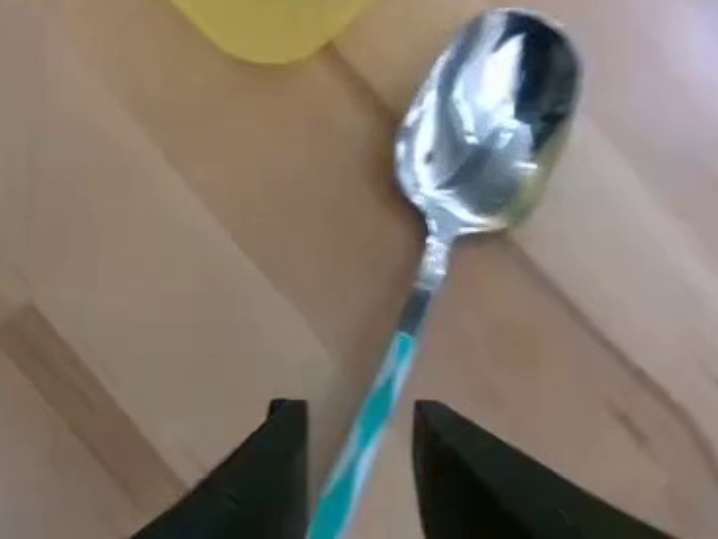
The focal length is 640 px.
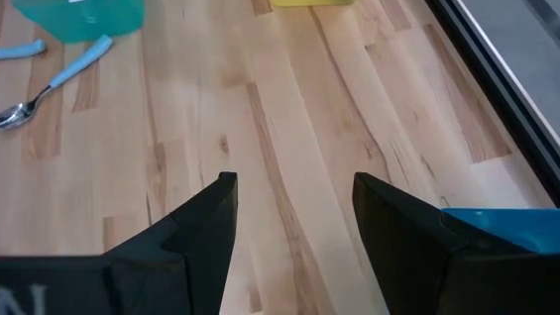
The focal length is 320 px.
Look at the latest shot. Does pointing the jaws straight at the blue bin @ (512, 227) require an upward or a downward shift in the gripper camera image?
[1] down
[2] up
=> 1
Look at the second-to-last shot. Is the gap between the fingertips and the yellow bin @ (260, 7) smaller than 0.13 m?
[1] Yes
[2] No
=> 1
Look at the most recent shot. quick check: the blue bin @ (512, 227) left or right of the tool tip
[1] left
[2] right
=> 2
